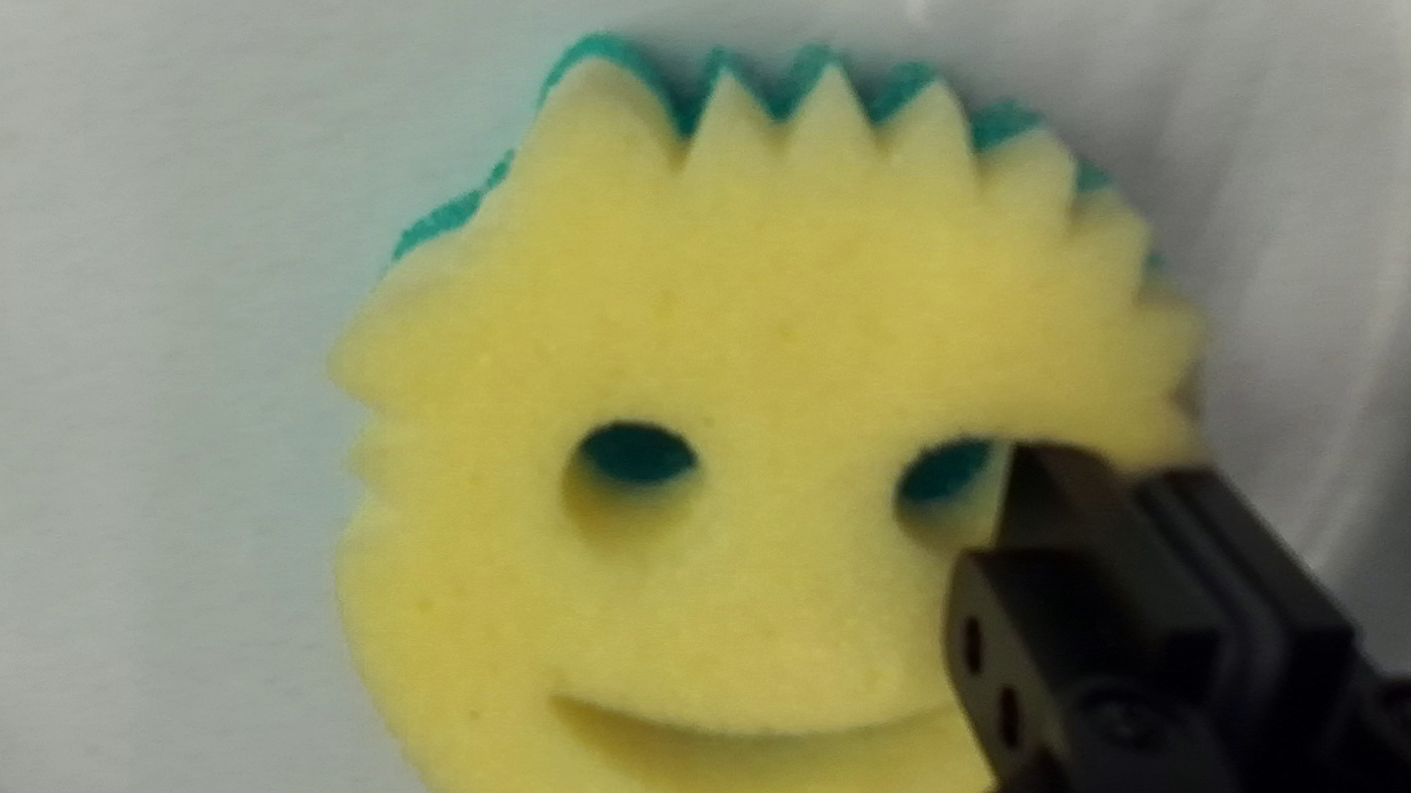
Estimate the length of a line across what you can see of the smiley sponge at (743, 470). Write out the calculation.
Physical span ≈ 6.9 cm
Endpoints: (401, 250), (941, 598)
Apparent span = sqrt((941 - 401)^2 + (598 - 250)^2) = 642 px
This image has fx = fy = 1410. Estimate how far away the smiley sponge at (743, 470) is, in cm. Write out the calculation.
Distance from the camera = focal length * physical span / apparent span = 1410 * 6.9 / 642 = 15.2 cm
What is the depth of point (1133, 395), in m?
0.14
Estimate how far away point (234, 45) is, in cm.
16.4
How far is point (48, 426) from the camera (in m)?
0.19
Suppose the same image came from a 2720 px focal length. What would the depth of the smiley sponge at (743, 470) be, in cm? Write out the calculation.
Distance from the camera = focal length * physical span / apparent span = 2720 * 6.9 / 642 = 29.2 cm
